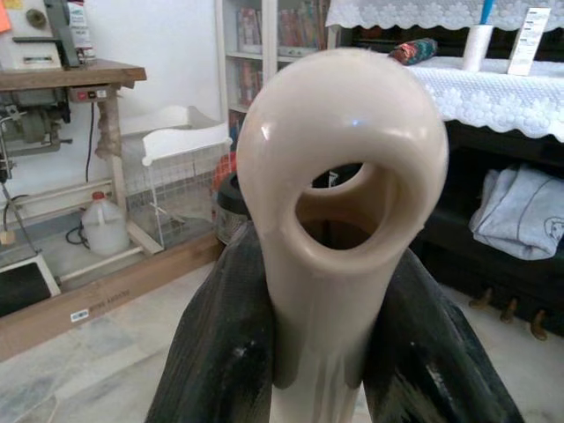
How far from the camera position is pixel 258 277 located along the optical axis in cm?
6.6

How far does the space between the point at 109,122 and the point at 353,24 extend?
867mm

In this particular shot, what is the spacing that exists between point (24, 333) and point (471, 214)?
3.855 feet

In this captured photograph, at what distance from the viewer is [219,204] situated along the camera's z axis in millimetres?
1039

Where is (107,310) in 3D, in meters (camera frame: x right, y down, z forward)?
(-0.548, 0.307, 1.090)

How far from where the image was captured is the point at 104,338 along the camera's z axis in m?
1.004

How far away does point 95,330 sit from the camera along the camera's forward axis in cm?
102.6

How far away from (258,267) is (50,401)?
3.453 ft

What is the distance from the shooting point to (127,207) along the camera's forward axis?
146.6 centimetres

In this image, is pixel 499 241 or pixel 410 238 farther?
pixel 499 241

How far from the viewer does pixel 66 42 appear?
3.140 ft

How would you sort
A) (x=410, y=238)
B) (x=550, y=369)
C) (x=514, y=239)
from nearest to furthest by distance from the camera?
(x=410, y=238), (x=514, y=239), (x=550, y=369)

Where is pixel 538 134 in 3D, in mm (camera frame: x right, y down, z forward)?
(487, -148, 681)

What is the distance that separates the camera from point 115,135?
1244mm

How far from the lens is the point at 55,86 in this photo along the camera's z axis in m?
0.938

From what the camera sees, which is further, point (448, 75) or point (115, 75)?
point (115, 75)

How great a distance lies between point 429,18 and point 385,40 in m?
0.149

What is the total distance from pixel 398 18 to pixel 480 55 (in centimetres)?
33.0

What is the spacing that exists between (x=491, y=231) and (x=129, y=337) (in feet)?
3.158

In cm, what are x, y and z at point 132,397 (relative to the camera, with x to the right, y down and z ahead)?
(-36.9, 45.2, 85.6)

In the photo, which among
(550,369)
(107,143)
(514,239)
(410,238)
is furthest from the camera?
(107,143)

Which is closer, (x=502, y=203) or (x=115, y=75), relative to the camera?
(x=502, y=203)

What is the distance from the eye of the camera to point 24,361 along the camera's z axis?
93.5cm
